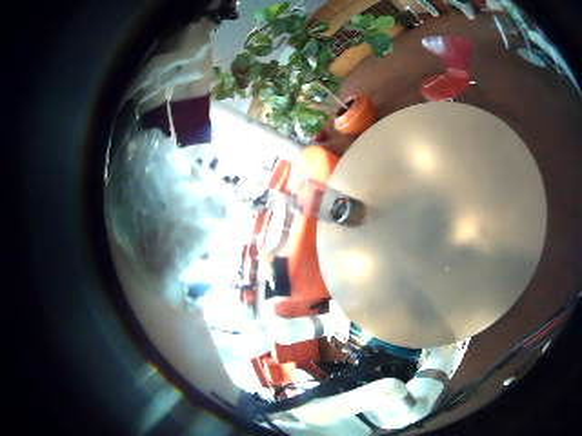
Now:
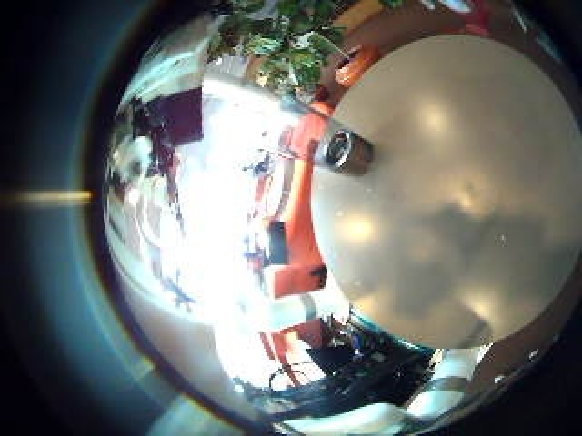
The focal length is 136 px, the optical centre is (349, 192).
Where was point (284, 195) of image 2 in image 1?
[285, 231]
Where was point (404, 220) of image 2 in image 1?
[386, 259]
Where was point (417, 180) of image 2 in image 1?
[393, 232]
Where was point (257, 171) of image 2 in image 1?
[256, 204]
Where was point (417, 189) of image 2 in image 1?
[393, 238]
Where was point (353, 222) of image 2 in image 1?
[352, 260]
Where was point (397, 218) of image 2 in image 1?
[381, 257]
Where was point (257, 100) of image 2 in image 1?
[261, 137]
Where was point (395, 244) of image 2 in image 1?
[381, 274]
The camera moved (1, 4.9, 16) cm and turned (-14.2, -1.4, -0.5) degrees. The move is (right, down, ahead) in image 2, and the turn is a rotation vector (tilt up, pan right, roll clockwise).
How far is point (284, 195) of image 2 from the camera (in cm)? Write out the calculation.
Match in image 1: (285, 231)
Lens distortion: small
With the camera's turn undone = (285, 231) rotated by (14.2, 1.4, 0.5) degrees = (291, 196)
Parallax in x = 291 - 284 = 7 px, too small to triangulate
Depth by eye ≈ 201.0 cm
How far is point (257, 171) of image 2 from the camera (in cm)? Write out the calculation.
Match in image 1: (256, 204)
Lens distortion: too large to triangulate
Depth by eye ≈ 457.2 cm
